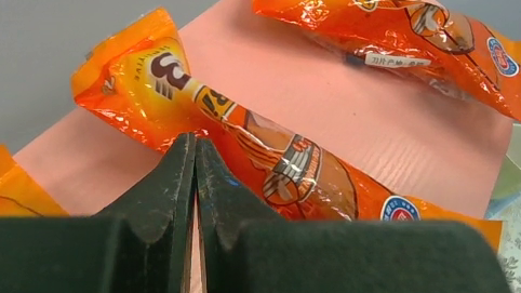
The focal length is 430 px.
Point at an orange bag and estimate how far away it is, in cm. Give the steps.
Position in the image: (408, 36)
Edge pixels: (396, 72), (421, 1)
Size in the image = sqrt((421 - 396)**2 + (72 - 1)**2) = 75 px
Real size ~ 4.0 cm
Distance = focal length * real size / size in the image = 430 * 4.0 / 75 = 22.9 cm
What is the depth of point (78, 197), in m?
0.171
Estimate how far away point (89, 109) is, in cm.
16.1
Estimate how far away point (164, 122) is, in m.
0.166
